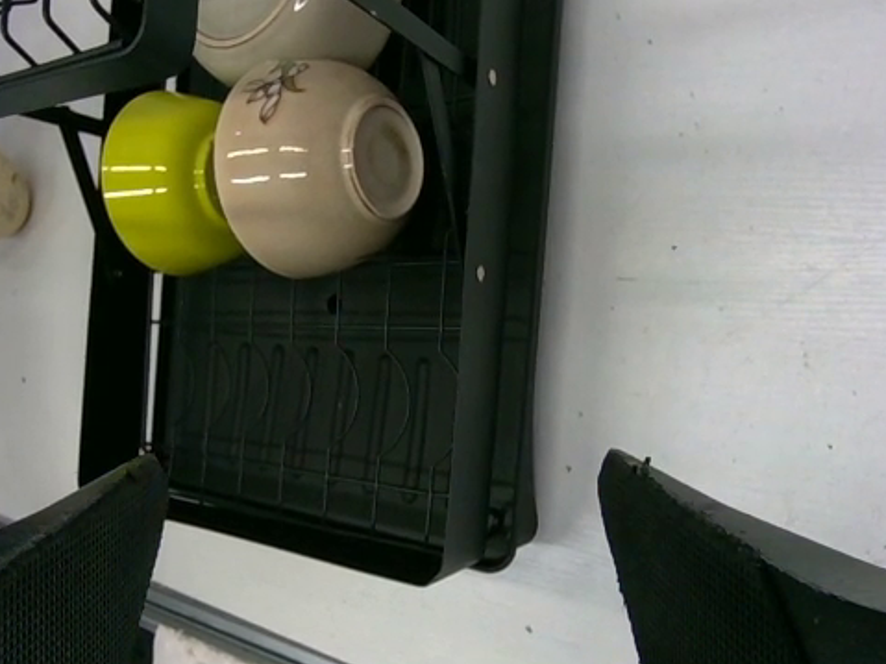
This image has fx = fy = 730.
Suppose the arm on whichever side of the frame is closer handles the lime-yellow bowl at (156, 158). Is that the right-side arm? Answer in JSON.
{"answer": "no"}
Sweeping sideways from the photo's centre, which direction gets you to the edge without ever passing the lime-yellow bowl at (156, 158), left or right? Answer in JSON.
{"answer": "right"}
